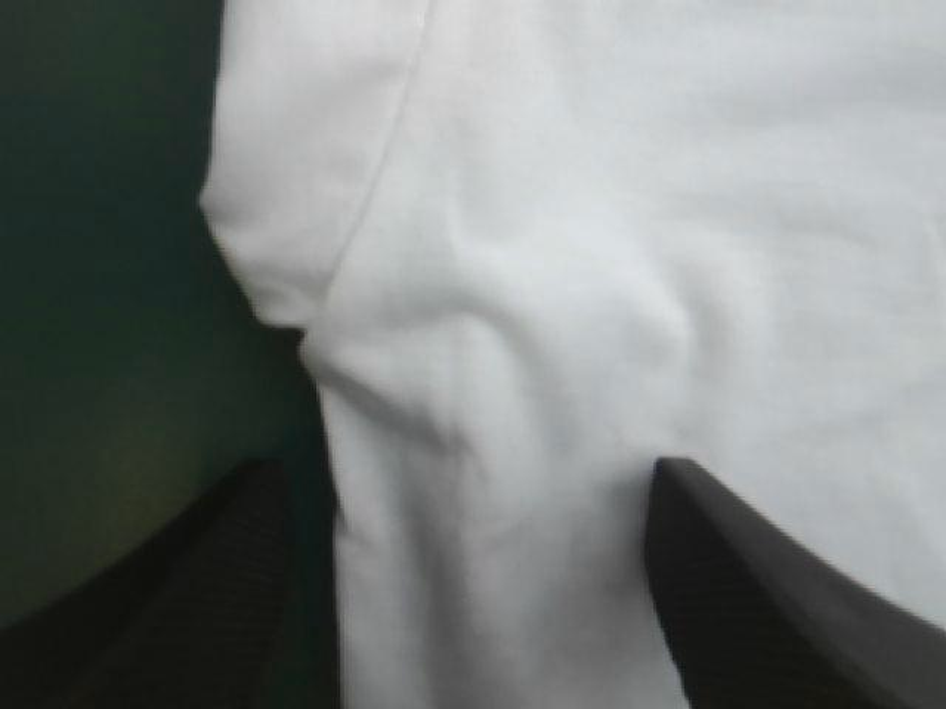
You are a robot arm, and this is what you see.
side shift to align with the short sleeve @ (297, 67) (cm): 3 left
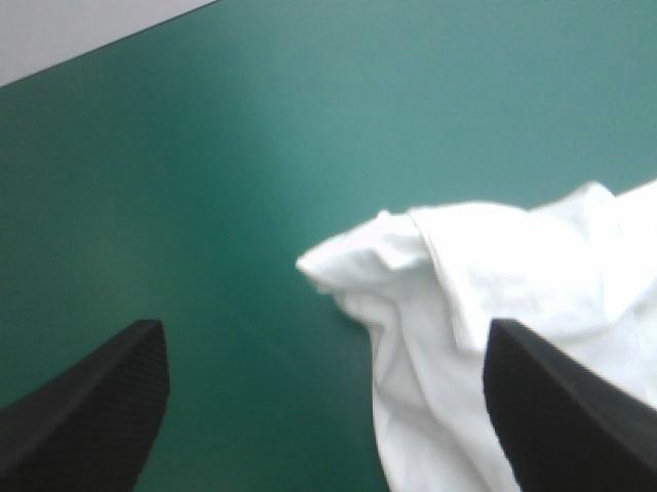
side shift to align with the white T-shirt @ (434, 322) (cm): 6 right
